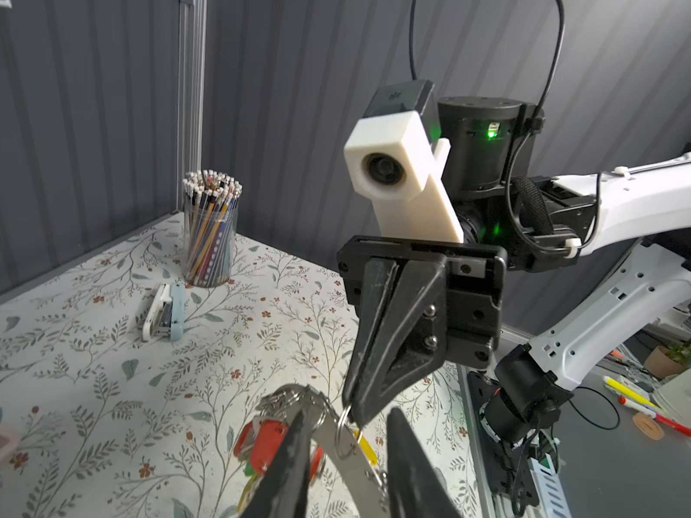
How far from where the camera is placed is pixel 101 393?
14.01 inches

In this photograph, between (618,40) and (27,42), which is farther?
(618,40)

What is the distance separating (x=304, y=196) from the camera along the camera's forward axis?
702 millimetres

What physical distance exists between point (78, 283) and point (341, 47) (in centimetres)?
59.7

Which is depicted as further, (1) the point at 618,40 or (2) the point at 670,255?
(1) the point at 618,40

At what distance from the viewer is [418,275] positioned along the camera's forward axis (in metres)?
0.156

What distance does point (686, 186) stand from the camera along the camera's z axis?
0.271m

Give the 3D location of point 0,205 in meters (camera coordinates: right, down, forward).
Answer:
(-0.468, -0.069, 0.398)

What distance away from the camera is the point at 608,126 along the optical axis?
20.96 inches

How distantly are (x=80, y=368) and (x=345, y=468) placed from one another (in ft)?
1.360

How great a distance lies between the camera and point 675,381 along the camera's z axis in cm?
66.1

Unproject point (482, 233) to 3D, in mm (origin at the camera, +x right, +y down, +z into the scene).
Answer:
(114, -20, 243)

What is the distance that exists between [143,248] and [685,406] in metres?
1.186

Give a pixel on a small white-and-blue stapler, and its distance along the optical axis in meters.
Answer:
(163, 312), 0.453 meters

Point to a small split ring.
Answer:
(344,433)

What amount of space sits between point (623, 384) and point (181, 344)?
92.8 cm

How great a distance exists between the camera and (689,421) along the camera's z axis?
62.1 cm

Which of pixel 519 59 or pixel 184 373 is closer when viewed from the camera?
pixel 184 373

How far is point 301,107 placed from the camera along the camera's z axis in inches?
24.31
